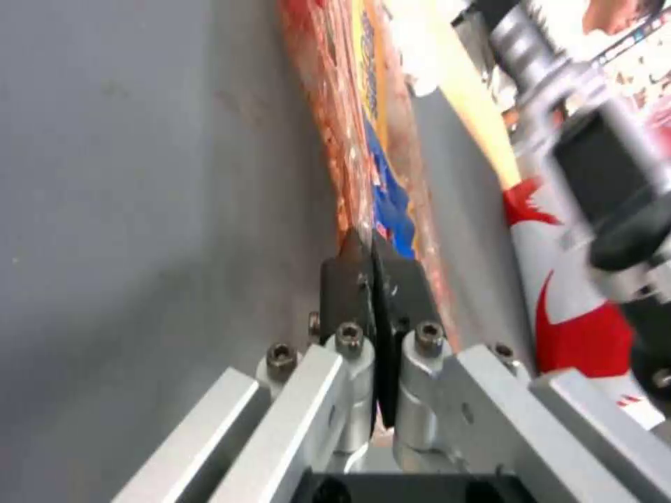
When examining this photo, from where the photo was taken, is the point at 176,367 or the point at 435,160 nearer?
the point at 176,367

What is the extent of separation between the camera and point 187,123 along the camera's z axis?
13.1 cm

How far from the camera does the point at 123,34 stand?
4.77 inches

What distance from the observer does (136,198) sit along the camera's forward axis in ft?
0.36

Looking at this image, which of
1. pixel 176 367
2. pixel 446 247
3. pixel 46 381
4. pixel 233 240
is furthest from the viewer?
pixel 446 247

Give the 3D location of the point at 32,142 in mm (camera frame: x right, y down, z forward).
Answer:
(-82, -23, 92)

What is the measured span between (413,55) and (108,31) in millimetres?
263

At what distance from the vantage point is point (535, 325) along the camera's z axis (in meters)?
0.41

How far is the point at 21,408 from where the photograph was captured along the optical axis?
0.251ft

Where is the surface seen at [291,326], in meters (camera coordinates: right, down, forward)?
(-0.018, 0.022, 0.139)

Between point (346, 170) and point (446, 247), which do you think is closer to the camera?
point (346, 170)

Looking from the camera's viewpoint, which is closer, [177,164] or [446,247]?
[177,164]

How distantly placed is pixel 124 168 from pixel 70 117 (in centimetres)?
1.7

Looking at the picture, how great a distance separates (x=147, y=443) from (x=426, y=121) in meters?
0.30

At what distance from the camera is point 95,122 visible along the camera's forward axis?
106mm

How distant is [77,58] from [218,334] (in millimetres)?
80

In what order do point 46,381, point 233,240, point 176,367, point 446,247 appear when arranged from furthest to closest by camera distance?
point 446,247 → point 233,240 → point 176,367 → point 46,381

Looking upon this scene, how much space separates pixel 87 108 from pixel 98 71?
0.01m

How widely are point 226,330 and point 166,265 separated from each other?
2.6 centimetres

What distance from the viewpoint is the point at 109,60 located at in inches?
4.51

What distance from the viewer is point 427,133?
320 millimetres

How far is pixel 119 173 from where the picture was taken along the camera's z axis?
0.11 m

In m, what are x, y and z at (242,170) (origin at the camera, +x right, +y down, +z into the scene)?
(-0.039, -0.026, 0.144)
